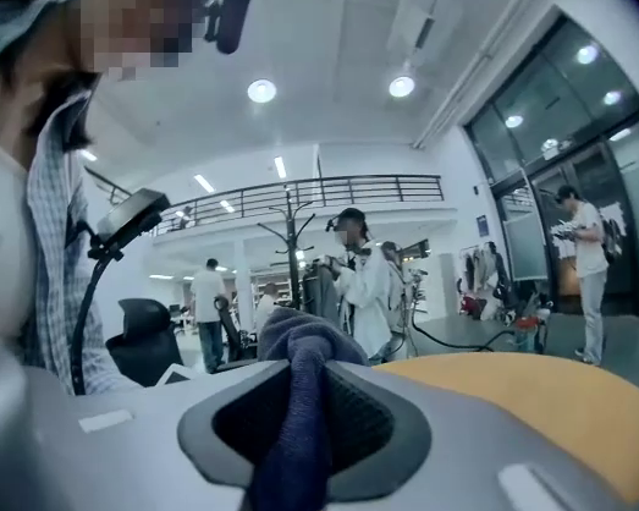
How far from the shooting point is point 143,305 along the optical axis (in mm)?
590

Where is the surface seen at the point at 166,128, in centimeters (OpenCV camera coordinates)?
(-345.0, -301.6, 305.1)

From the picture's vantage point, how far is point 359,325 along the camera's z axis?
0.970 meters

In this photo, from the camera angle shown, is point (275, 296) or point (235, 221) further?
point (235, 221)

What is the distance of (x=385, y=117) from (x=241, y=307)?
212.41 inches

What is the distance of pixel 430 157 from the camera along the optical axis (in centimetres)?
418.6

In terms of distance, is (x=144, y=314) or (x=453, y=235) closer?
(x=144, y=314)

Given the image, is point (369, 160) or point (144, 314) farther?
point (369, 160)

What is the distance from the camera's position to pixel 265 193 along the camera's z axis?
4.141 meters

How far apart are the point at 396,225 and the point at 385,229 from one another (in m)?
0.263

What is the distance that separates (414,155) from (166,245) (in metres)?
6.547

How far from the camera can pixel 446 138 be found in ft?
11.544

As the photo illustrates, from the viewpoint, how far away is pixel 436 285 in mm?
3838

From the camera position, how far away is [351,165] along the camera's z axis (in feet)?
13.961

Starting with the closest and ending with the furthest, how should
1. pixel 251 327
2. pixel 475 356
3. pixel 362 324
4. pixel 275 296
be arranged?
pixel 475 356
pixel 362 324
pixel 275 296
pixel 251 327

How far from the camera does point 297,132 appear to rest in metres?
3.935

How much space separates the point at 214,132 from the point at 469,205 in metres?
5.823

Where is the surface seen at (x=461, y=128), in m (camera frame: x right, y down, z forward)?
(3.093, -2.825, 3.084)

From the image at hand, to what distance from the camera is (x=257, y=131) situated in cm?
370.4

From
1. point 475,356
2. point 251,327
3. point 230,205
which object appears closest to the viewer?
point 475,356

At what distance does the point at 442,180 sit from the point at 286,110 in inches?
155.93

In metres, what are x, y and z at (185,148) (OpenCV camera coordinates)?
(-3.155, -2.630, 3.499)
